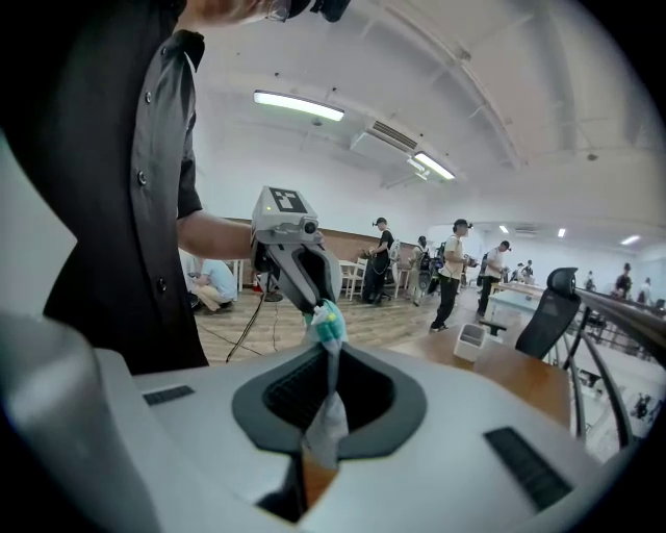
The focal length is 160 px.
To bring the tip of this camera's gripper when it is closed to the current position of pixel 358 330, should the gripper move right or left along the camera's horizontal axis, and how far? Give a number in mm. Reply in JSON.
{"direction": "right", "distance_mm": 342}

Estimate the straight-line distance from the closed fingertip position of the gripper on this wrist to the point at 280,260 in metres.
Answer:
0.100

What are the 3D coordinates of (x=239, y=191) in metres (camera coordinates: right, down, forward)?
(-1.821, -1.399, 2.626)

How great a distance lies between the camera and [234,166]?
97.07 inches

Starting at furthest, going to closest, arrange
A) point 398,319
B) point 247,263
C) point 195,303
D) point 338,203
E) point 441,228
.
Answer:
point 441,228 → point 338,203 → point 247,263 → point 398,319 → point 195,303

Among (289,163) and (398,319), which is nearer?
(398,319)

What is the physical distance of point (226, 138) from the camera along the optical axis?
7.325 ft

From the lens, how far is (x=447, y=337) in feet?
1.765

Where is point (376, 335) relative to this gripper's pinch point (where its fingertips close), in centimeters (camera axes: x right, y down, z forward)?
(55.6, 88.3, 175.0)

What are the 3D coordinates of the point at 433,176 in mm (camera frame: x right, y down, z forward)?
(2447, -2111, 3151)

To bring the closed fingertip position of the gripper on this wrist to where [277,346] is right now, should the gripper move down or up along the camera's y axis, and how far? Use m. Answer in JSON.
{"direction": "down", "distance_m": 0.814}

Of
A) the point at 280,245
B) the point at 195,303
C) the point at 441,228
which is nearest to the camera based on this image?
the point at 280,245

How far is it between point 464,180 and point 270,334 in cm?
516.7

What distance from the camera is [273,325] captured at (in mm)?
1844

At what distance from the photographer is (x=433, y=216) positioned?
415.2 cm

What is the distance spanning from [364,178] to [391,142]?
1521 mm

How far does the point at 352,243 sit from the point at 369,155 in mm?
1924

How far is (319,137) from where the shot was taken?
259.4cm

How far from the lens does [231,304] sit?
2161mm

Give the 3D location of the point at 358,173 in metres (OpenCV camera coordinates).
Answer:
(0.598, -2.125, 3.392)

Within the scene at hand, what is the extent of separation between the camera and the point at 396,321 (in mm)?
2299

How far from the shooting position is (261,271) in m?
0.216

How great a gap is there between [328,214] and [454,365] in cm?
333.0

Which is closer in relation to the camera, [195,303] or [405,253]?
[195,303]

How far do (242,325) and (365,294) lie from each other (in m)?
2.292

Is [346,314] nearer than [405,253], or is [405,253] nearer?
[346,314]

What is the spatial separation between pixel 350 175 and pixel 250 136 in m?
2.305
